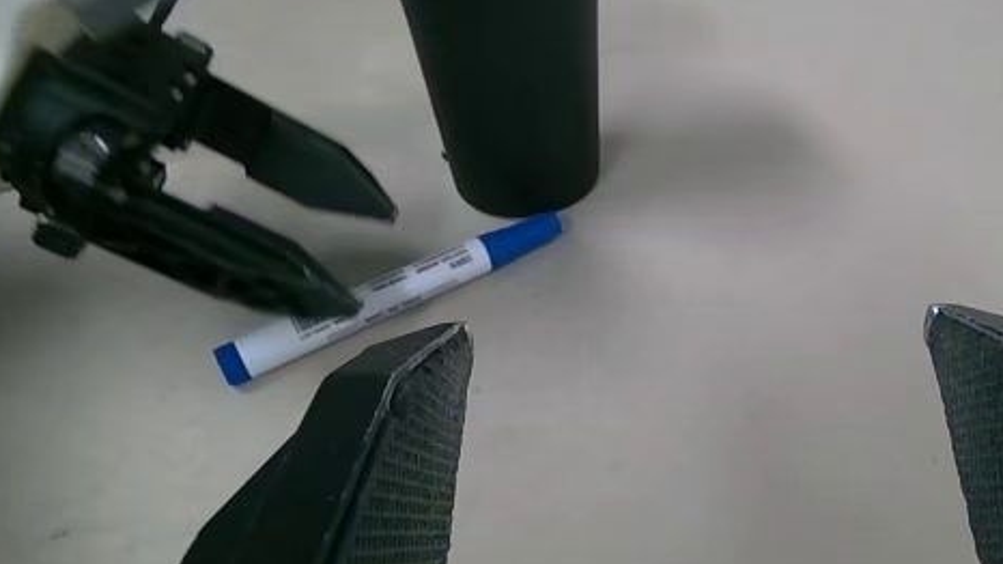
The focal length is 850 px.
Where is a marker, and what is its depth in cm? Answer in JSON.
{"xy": [394, 291], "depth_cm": 28.9}
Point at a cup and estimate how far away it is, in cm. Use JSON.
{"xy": [489, 20], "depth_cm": 27.3}
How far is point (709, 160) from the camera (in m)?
0.351
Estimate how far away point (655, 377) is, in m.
0.262
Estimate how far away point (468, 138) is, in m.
0.311
